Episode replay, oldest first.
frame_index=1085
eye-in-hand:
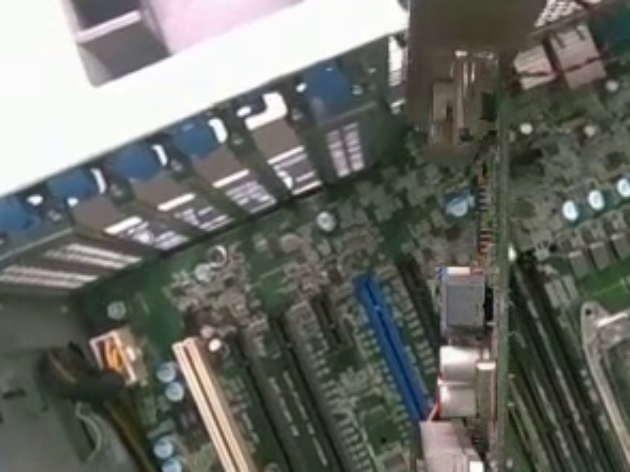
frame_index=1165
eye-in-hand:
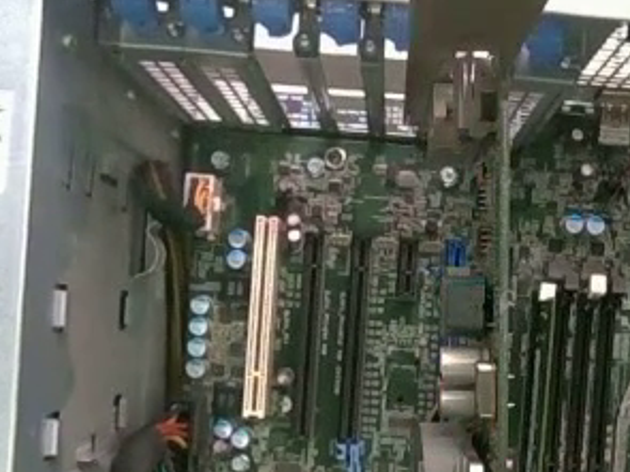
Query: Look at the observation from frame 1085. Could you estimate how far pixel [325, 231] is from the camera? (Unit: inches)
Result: around 14.9 inches
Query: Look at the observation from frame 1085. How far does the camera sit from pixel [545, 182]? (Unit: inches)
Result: around 14.6 inches
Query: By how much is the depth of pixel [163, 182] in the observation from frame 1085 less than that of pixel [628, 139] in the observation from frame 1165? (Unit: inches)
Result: 3.1 inches
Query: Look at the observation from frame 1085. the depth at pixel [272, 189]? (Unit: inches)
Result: around 13.4 inches
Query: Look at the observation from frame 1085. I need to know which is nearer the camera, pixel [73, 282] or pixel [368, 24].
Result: pixel [368, 24]
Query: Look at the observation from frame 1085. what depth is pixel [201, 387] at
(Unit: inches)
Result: around 14.3 inches
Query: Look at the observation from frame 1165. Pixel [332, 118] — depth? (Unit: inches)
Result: around 13.9 inches
